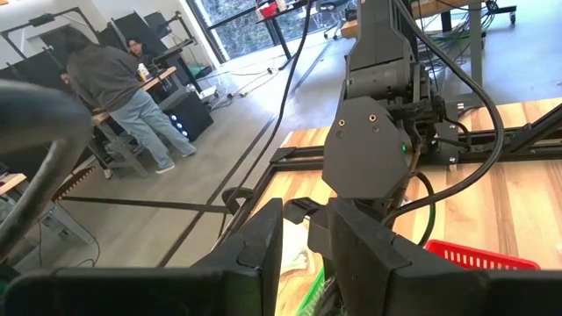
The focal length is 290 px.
forward distance from the fingertips along the gripper's pointing direction to the red basket at pixel (471, 258) (m) = 0.193
sideways and up-down gripper shift to the red basket at pixel (471, 258) (m; positive means right and down) = (0.224, 0.179)
